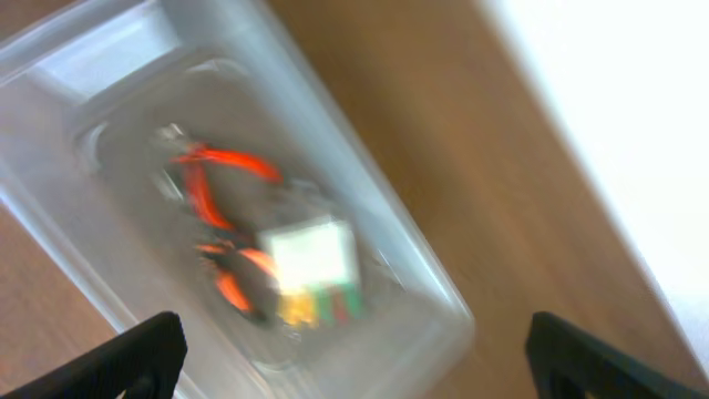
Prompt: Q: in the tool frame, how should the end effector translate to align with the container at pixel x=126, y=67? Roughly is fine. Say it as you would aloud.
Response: seventeen centimetres left, five centimetres up

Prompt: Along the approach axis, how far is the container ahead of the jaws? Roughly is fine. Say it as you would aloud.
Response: twenty-two centimetres

